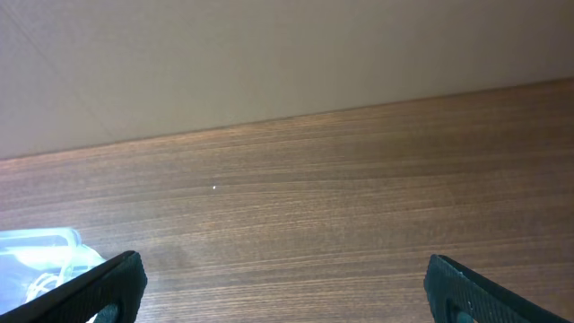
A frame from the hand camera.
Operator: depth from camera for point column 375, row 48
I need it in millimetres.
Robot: Roughly 370 mm from the viewpoint.
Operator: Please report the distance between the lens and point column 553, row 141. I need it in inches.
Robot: I'd say 16 in.
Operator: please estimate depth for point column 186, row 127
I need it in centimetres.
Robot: Point column 186, row 127 sits about 45 cm away.
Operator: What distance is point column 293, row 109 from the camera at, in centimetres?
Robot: The camera is 44 cm from point column 293, row 109.
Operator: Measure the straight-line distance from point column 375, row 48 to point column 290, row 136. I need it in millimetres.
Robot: They're about 165 mm apart.
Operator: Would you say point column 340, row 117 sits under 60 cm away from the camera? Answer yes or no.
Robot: Yes.
